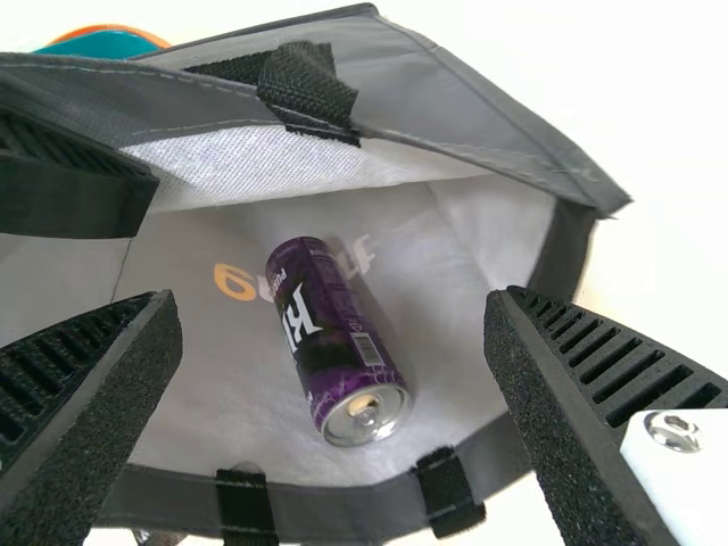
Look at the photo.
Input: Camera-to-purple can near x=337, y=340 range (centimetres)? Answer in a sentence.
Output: Looking through the camera, the purple can near x=337, y=340 is about 26.7 cm away.
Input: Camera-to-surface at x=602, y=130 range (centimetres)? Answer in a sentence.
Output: Looking through the camera, the surface at x=602, y=130 is about 34.1 cm away.
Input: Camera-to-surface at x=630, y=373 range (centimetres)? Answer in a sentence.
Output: Looking through the camera, the surface at x=630, y=373 is about 7.7 cm away.
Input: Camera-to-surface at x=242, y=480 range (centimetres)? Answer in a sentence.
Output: Looking through the camera, the surface at x=242, y=480 is about 22.0 cm away.
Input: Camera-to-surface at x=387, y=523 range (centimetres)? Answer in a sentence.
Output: Looking through the camera, the surface at x=387, y=523 is about 23.3 cm away.
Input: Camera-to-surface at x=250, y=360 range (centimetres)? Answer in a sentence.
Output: Looking through the camera, the surface at x=250, y=360 is about 29.8 cm away.
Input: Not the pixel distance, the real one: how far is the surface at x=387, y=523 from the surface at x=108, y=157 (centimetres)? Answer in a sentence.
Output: Going straight from the surface at x=387, y=523 to the surface at x=108, y=157 covers 21.4 cm.
